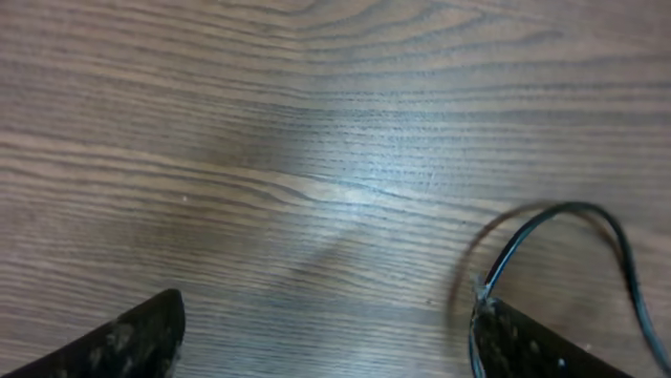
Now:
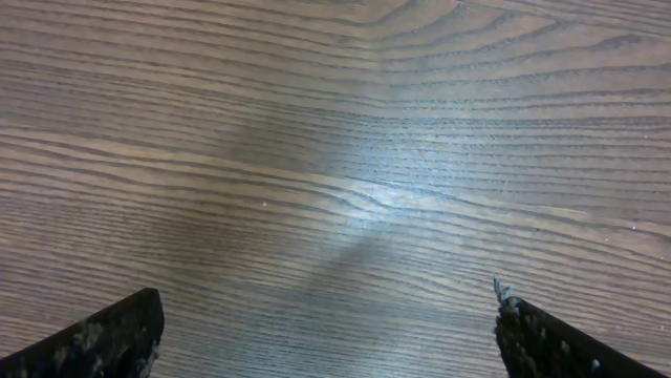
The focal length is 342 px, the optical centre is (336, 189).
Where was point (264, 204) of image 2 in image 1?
[185, 198]
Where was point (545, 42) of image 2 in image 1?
[472, 35]
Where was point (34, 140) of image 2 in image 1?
out of view
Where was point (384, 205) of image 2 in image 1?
[309, 198]
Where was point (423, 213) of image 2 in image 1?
[349, 207]
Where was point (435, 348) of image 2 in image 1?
[362, 341]
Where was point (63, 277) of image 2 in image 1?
out of view
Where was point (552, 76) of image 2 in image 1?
[478, 69]
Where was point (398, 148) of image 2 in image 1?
[324, 141]
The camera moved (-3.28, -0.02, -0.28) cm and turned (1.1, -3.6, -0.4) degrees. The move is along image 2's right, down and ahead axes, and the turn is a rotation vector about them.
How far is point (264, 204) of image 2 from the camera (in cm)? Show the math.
Same point in image 1: (185, 198)
Lens distortion: small
Without the rotation = (185, 198) rotated by (-1.1, 3.6, 0.4) degrees = (210, 203)
Parallax in x = 210 - 264 = -54 px
Pixels from centre = 210 - 336 = -126 px
Depth = (focal length · move right - pixels from centre · move ahead) / parallax = (342 · (-3.28) - (-126) · (-0.28)) / (-54) = (-1121.76 - 35.28) / (-54) = -1157.04 / (-54) = 21.4 cm
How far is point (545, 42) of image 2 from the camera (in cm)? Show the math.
Same point in image 1: (472, 35)
Lens distortion: small
Without the rotation = (472, 35) rotated by (-1.1, 3.6, 0.4) degrees = (497, 40)
Parallax in x = 497 - 545 = -48 px
Pixels from centre = 497 - 336 = 161 px
Depth = (focal length · move right - pixels from centre · move ahead) / parallax = (342 · (-3.28) - 161 · (-0.28)) / (-48) = (-1121.76 - (-45.08)) / (-48) = -1076.68 / (-48) = 22.4 cm
